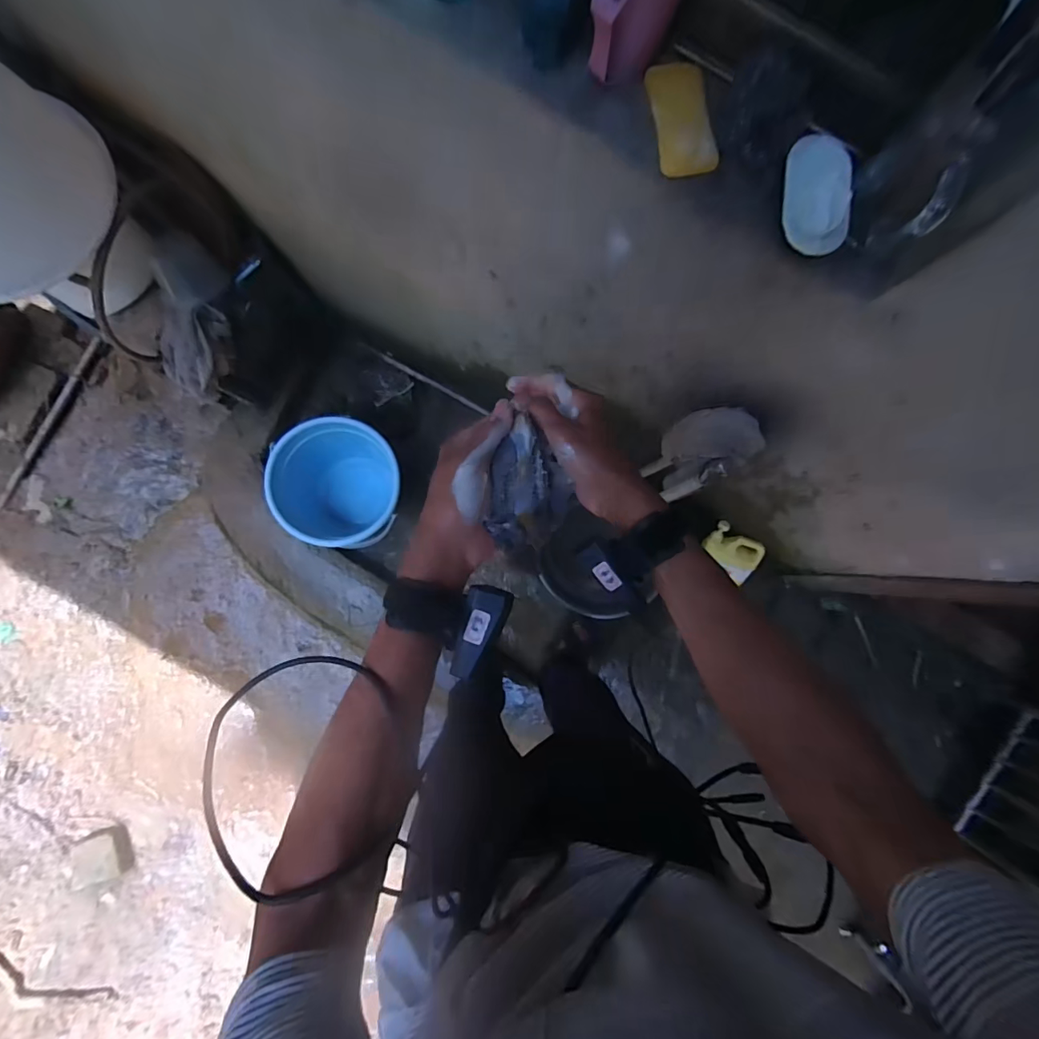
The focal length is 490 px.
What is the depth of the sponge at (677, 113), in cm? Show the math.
Edges: (671, 63), (692, 177)
Actual size ≈ 10.9 cm
Size in the image = sqrt((692 - 671)^2 + (177 - 63)^2) = 116 px
Distance = focal length * actual size / size in the image = 490 * 10.9 / 116 = 46.0 cm
